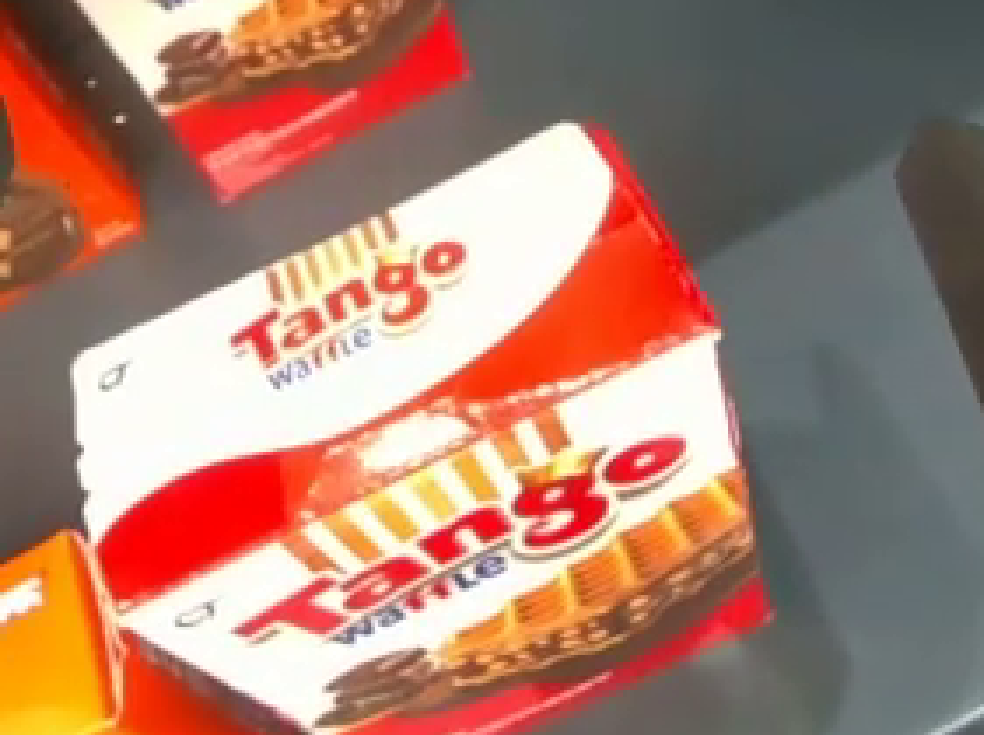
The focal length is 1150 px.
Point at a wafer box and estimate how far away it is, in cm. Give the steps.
Position in the image: (421, 509)
Edge pixels: (124, 617), (711, 351)
Span in pixels = √((711 − 124)² + (617 − 351)²) = 644 px
Physical span ≈ 9.4 cm
Distance from the camera = focal length × physical span ÷ span in pixels = 1150 × 9.4 ÷ 644 = 16.8 cm
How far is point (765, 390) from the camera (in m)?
0.301
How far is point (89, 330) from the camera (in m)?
0.390
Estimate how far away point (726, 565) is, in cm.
23.1
